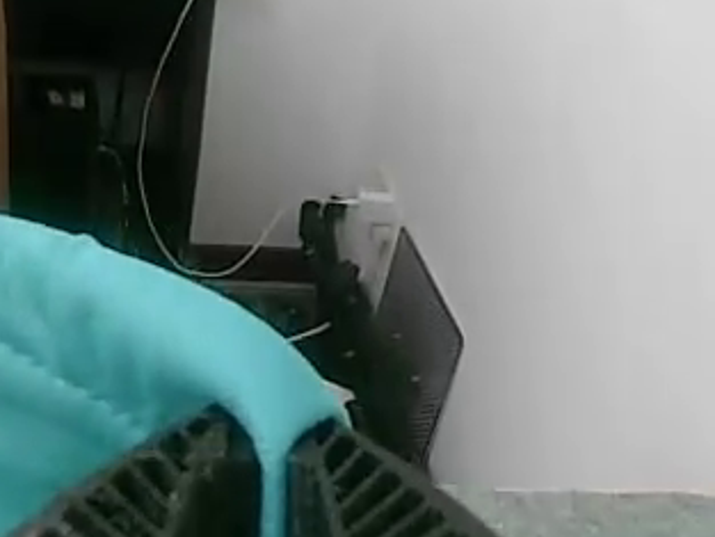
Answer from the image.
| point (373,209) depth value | 158.7 centimetres |
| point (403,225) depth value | 149.8 centimetres |
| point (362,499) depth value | 11.0 centimetres |
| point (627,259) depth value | 88.8 centimetres |
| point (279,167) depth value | 181.4 centimetres |
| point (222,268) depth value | 180.6 centimetres |
